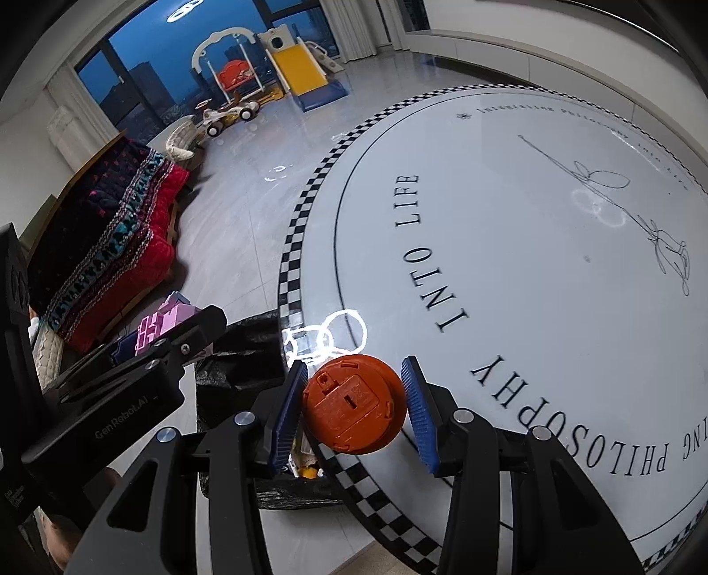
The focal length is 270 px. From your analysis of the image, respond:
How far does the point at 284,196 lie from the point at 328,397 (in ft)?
3.616

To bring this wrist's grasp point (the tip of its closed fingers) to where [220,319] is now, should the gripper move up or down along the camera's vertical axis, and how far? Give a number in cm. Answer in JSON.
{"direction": "up", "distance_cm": 2.5}

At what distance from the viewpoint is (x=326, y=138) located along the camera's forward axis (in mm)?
1238

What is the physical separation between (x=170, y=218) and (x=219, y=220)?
375 mm

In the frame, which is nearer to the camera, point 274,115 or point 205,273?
point 205,273

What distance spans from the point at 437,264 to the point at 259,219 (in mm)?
974

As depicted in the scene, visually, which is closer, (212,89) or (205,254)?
(205,254)

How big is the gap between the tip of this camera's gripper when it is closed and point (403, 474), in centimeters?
7.9

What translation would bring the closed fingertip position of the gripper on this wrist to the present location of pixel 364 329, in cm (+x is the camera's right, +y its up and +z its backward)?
(0.5, 1.3, -6.9)

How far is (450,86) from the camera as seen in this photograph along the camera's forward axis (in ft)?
4.329

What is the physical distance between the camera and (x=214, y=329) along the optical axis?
0.428 feet

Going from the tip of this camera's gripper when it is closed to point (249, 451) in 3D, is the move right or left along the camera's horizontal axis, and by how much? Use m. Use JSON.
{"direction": "left", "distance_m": 0.032}

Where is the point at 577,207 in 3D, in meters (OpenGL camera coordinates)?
(0.225, 0.093, -0.197)

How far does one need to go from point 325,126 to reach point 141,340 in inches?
62.11

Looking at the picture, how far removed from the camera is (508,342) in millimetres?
164

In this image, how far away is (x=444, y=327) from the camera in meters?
0.183

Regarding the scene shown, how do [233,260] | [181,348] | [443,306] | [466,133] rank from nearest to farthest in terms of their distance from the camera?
[181,348] → [443,306] → [466,133] → [233,260]

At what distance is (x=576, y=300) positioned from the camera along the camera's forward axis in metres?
0.160

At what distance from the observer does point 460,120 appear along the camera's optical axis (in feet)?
1.039

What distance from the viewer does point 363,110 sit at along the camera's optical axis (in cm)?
134.1

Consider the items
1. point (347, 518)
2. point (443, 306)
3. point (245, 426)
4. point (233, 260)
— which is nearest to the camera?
point (245, 426)

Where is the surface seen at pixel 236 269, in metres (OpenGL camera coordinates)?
(-0.428, 0.104, -0.905)

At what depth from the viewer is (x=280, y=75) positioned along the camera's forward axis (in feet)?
5.619

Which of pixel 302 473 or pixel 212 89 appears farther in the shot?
pixel 212 89

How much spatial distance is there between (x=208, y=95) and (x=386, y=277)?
10.118 feet

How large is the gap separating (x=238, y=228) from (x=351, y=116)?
942 mm

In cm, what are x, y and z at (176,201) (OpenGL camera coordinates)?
(-110.3, 58.9, -132.2)
